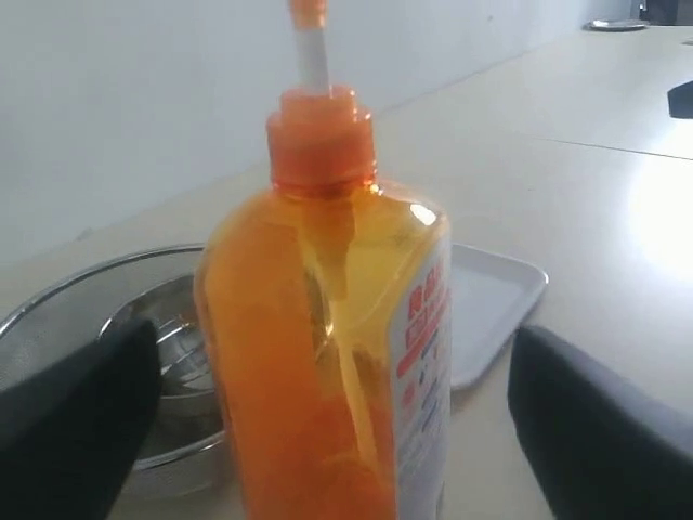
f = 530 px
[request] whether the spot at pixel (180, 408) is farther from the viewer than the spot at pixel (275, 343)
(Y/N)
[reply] Y.
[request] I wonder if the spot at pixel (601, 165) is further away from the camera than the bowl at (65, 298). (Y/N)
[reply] Y.
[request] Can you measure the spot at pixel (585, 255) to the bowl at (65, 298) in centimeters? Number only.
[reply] 44
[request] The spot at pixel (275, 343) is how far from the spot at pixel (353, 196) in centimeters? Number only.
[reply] 5
